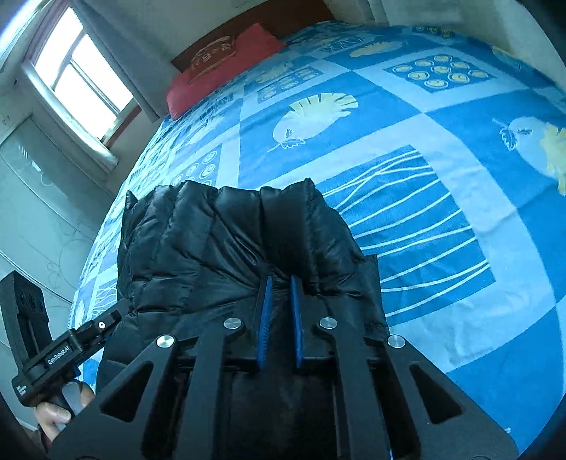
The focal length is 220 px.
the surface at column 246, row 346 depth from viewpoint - 0.07 metres.
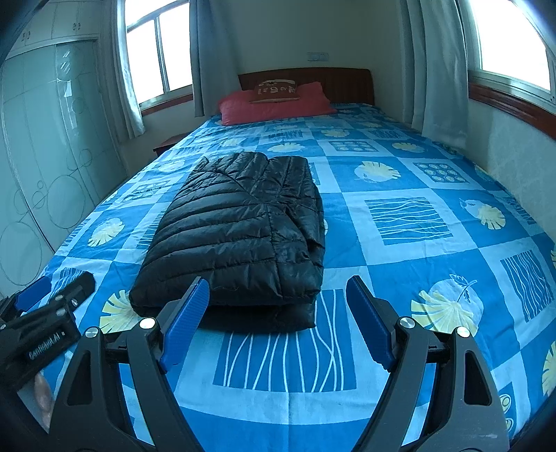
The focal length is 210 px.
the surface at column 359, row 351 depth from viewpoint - 0.20 metres.
